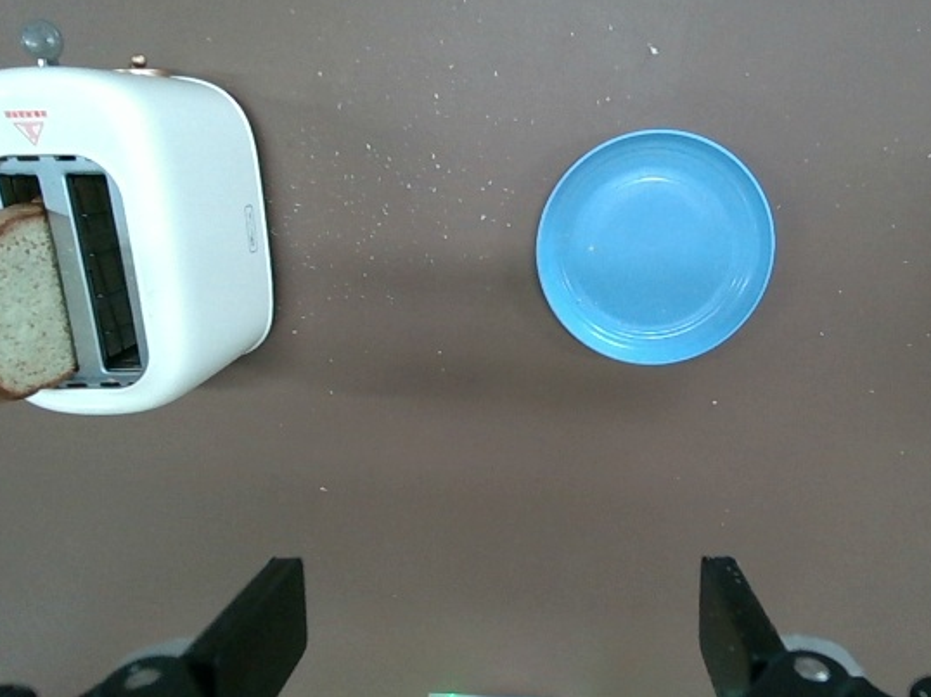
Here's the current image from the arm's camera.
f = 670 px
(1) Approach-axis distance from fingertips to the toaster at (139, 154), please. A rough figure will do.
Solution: approximately 25 centimetres
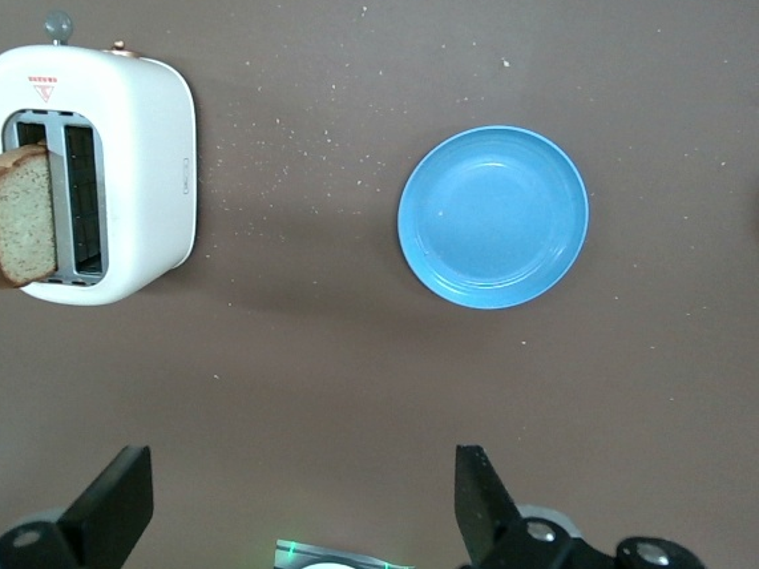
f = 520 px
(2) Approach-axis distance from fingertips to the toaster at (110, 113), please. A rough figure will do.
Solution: approximately 26 centimetres
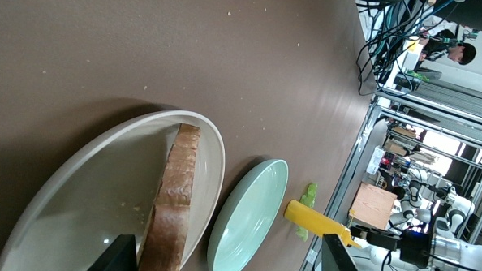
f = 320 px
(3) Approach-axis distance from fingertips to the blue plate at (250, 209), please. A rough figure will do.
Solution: approximately 33 centimetres
